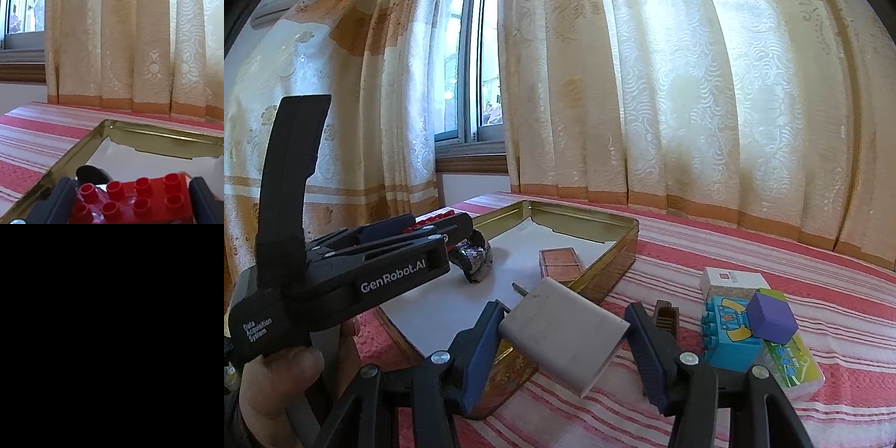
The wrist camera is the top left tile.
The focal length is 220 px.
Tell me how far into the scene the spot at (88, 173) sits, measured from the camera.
22.2 centimetres
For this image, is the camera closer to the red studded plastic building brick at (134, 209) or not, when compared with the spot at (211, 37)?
yes
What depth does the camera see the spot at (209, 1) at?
46.1 centimetres
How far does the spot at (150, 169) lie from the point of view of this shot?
29.4 centimetres
